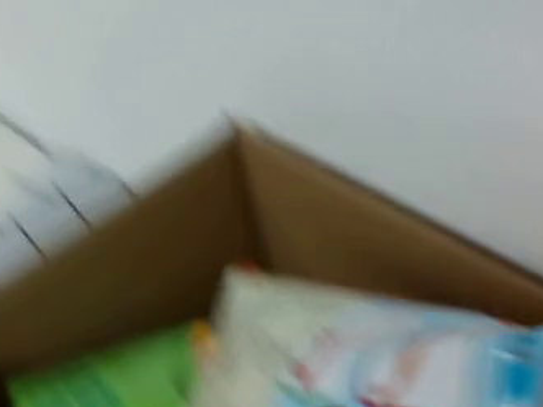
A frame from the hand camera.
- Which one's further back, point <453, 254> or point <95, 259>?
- Point <95, 259>.
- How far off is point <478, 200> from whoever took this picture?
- ~39.8 cm.
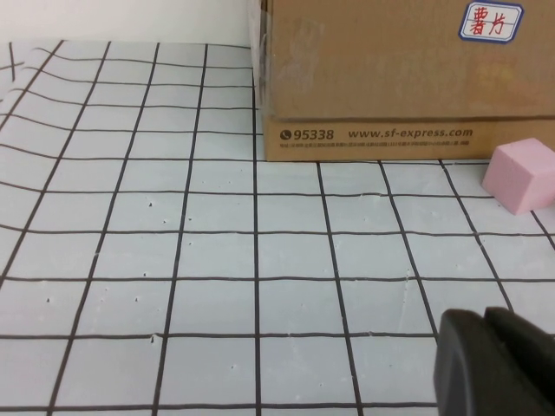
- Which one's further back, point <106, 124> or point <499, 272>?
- Point <106, 124>.
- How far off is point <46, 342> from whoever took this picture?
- ~27.9 cm.
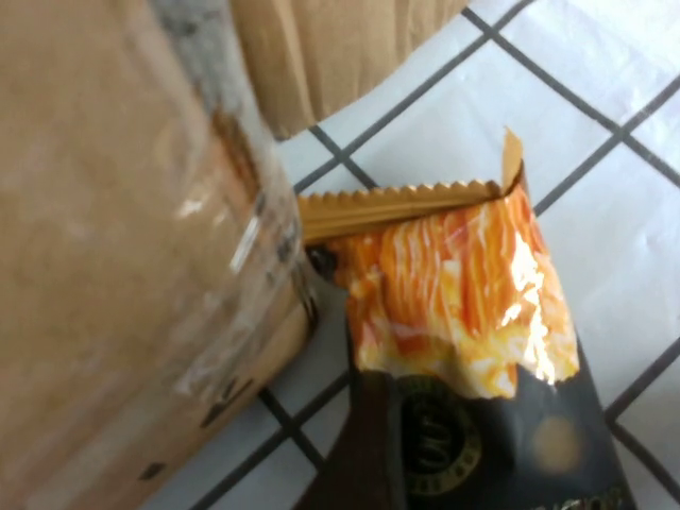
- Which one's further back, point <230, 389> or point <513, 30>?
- Point <513, 30>.
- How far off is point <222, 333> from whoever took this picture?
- ~8.7 cm.
